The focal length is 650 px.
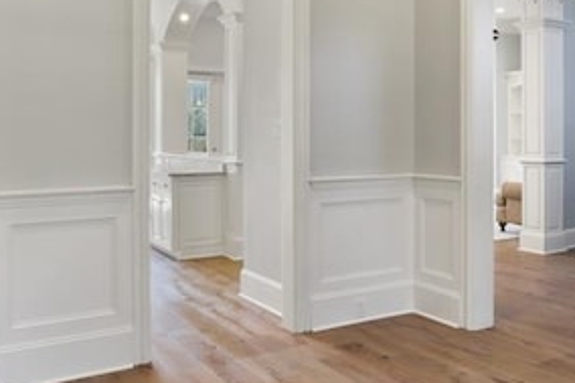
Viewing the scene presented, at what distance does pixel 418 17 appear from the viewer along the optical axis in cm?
429

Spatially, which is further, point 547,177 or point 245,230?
point 547,177

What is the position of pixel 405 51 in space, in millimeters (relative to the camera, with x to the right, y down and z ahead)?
(814, -960, 4315)

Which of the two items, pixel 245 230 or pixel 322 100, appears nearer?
pixel 322 100

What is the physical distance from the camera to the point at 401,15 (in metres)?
4.29

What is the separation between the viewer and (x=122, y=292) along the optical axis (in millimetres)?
3657

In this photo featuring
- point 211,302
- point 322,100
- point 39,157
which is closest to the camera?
point 39,157

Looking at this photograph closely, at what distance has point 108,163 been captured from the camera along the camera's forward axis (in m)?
3.58

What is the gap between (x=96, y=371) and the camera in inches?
142

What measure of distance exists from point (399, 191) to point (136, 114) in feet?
5.86

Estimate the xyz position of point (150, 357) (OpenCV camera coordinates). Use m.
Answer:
(-0.71, 0.89, 3.76)

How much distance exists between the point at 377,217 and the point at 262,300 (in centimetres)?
107

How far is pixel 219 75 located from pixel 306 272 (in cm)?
555

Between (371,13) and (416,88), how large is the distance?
59 cm

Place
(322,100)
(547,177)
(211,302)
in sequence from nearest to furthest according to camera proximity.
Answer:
(322,100) < (211,302) < (547,177)

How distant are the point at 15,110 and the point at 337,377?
6.73 feet

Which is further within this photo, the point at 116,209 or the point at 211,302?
the point at 211,302

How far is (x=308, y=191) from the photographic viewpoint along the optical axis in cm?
411

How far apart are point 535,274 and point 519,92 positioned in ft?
15.4

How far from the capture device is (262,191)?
15.8 ft

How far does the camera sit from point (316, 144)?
412cm

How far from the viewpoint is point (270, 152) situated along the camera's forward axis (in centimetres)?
472

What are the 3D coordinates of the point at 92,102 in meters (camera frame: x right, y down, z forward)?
(-0.98, -0.47, 3.52)
